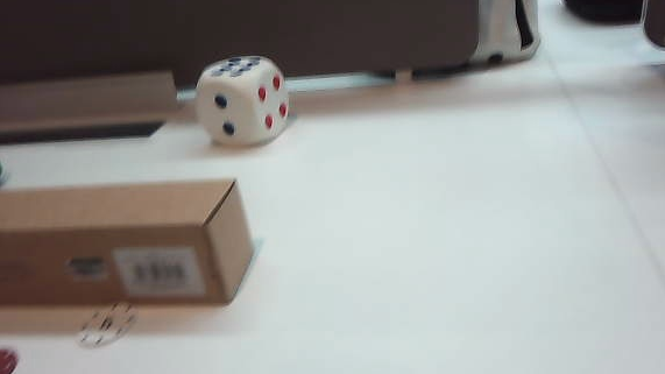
Determine the physical width of the large white die @ <242, 106>. Roughly is fine.
Answer:
11 centimeters
What's the distance to the brown cardboard box @ <162, 241> from the camera position? Roughly is fine.
Answer:
36 centimeters
How far off is the large white die @ <242, 106> from whoever took this picture? Roughly is fine.
Answer:
59 centimeters
